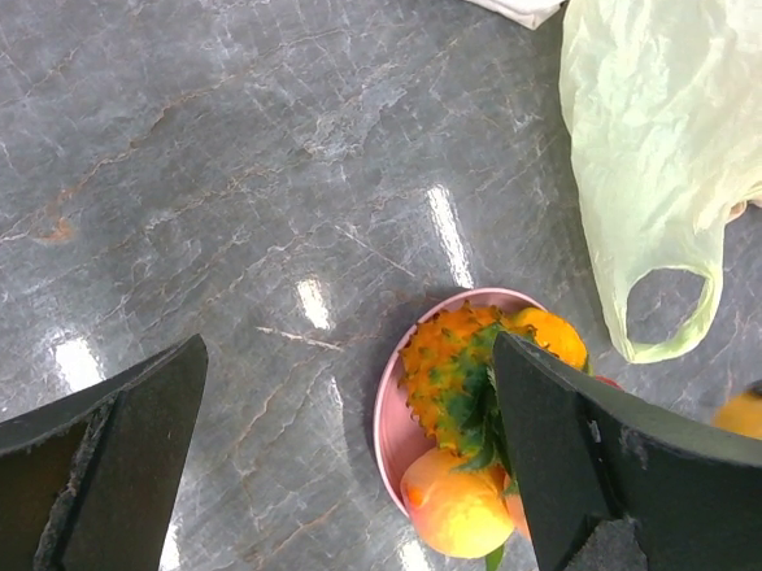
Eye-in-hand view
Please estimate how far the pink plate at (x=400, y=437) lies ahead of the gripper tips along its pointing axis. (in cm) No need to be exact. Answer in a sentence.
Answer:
It's 8 cm.
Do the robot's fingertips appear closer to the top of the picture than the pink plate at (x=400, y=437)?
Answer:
Yes.
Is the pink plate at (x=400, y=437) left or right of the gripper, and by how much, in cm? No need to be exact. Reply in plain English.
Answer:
4 cm right to line up with the pink plate at (x=400, y=437).
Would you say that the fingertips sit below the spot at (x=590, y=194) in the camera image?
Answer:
Yes.
